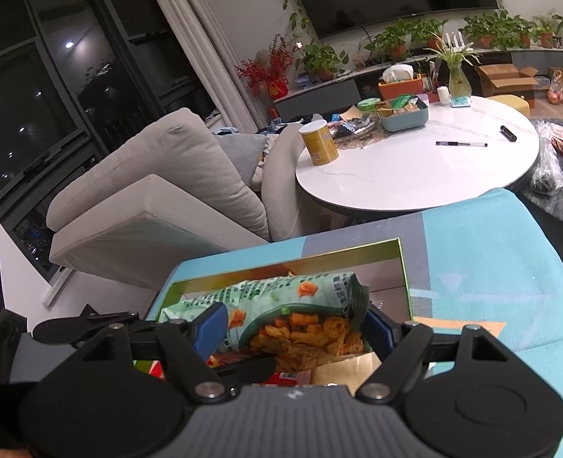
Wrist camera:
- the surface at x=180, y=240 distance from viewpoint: 0.491 meters
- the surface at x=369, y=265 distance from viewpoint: 0.256 meters
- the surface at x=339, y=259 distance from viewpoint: 0.259 meters
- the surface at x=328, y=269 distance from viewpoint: 0.268 meters
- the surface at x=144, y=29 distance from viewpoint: 1.483 meters
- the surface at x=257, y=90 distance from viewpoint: 2.182 meters
